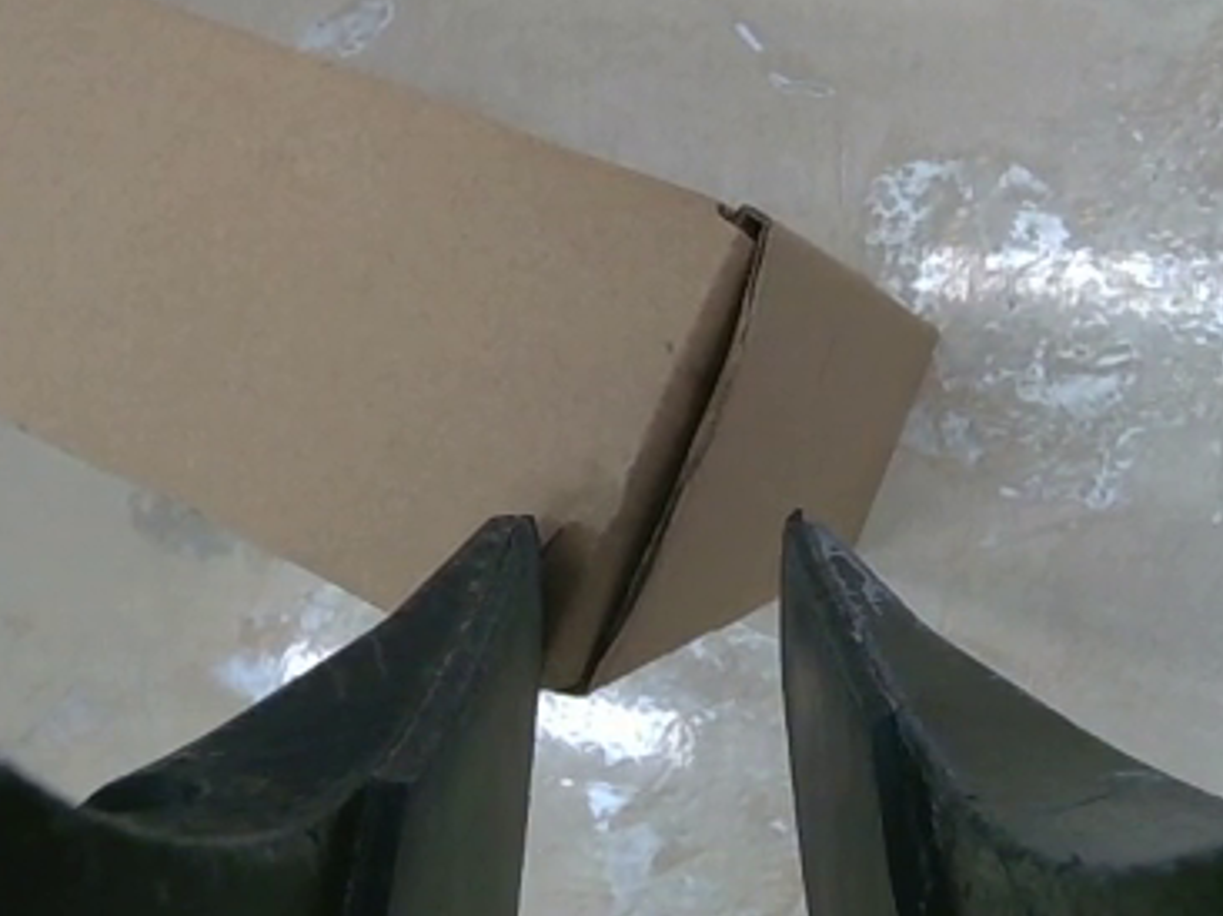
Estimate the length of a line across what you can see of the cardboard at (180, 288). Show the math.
Physical span ≈ 5.7 cm
Edge pixels: (117, 468), (266, 46)
Span in pixels = √((266 − 117)² + (468 − 46)²) = 448 px
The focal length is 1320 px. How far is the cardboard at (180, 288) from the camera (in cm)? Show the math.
Depth = focal length × physical span / span in pixels = 1320 × 5.7 / 448 = 16.8 cm
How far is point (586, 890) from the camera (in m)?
0.344
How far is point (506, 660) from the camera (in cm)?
11.3
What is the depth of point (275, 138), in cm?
16.6
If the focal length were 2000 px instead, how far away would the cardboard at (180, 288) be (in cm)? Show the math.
Depth = focal length × physical span / span in pixels = 2000 × 5.7 / 448 = 25.4 cm
